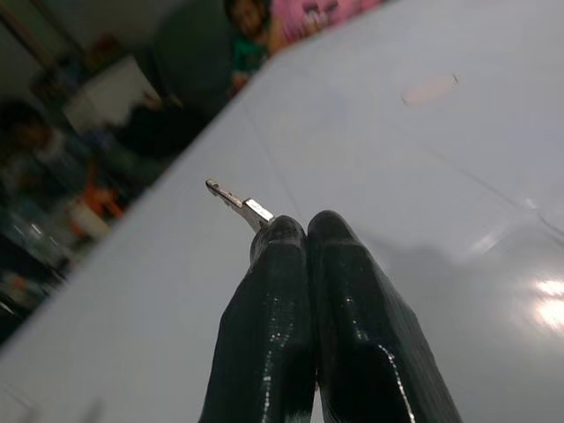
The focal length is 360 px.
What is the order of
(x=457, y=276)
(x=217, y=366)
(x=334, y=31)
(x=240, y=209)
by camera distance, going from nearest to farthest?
(x=217, y=366) → (x=240, y=209) → (x=457, y=276) → (x=334, y=31)

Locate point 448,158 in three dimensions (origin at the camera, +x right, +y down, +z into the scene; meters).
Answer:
(0.105, -0.031, 0.227)

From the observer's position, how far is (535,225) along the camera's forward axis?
162 mm

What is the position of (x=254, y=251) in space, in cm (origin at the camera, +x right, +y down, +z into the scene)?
(-0.7, 1.1, 8.8)

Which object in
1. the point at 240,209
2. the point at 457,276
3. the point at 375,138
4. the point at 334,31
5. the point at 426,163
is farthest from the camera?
the point at 334,31

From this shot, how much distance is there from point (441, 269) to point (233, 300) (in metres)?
0.133

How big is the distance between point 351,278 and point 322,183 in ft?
0.712

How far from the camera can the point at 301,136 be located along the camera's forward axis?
367 millimetres

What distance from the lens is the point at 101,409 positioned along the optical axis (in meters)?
0.209

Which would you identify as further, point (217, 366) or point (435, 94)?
point (435, 94)

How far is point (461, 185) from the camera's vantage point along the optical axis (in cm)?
20.4

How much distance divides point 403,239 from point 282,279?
0.146 metres

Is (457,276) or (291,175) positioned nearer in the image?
(457,276)

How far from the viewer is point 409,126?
28.0cm

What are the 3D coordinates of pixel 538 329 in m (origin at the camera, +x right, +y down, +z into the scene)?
(0.093, 0.044, 0.131)

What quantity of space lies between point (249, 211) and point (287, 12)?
51.16 inches

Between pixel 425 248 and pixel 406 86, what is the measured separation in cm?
20.5

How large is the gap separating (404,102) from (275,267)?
0.286 metres

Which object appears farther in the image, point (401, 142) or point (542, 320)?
point (401, 142)

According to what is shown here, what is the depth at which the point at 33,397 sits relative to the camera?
251 mm

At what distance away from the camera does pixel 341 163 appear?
11.32 inches

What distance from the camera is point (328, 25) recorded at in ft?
3.831

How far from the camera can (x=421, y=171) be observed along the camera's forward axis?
0.756ft
